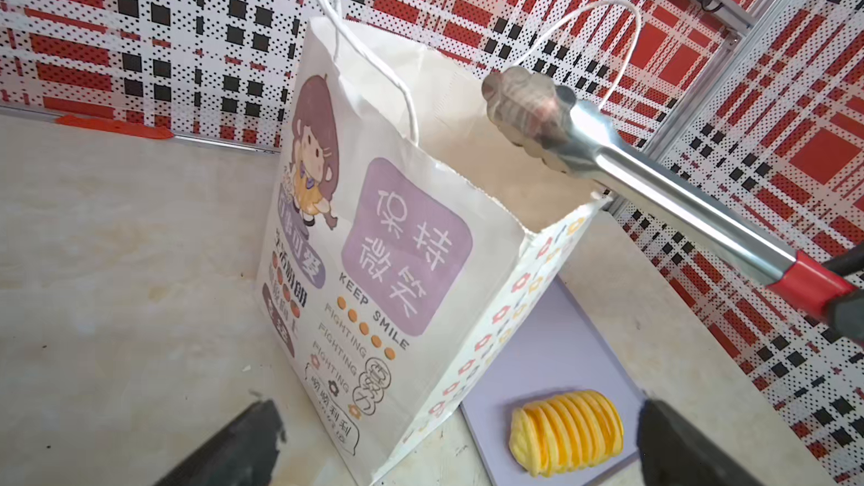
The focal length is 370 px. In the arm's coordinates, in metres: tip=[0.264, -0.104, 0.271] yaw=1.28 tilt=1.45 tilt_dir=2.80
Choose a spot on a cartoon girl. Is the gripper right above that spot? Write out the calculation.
Cartoon girl: pixel (314, 150)
Spot straight below the gripper: below the picture
Error right in the picture: about -0.076 m
Error up in the picture: about 0.168 m
Picture right, in the arm's axes = (cos(yaw), sin(yaw)) = (cos(1.28), sin(1.28)) = (0.287, 0.958)
Picture up, in the arm's axes = (-sin(yaw), cos(yaw)) = (-0.958, 0.287)
Move = error right * picture right + error up * picture up = -0.076 * (0.287, 0.958) + 0.168 * (-0.958, 0.287) = (-0.183, -0.025) m
Goal = tip + move = (0.264, -0.104) + (-0.183, -0.025) = (0.081, -0.129) m
Distance to move = sqrt((-0.183)^2 + (-0.025)^2) = 0.185 m
Lined up (within 0.02 m)? 0.185 >= 0.02, so no
